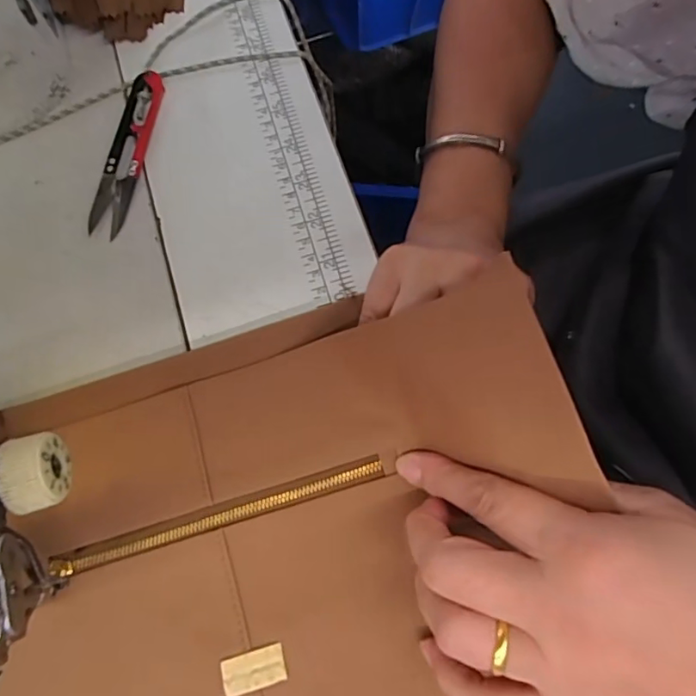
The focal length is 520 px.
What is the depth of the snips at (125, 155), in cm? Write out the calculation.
Opposite edges: (146, 70), (92, 233)
Real span ~ 10.1 cm
Span in the image = sqrt((146 - 92)**2 + (233 - 70)**2) = 172 px
Depth = focal length * real span / span in the image = 520 * 10.1 / 172 = 30.5 cm
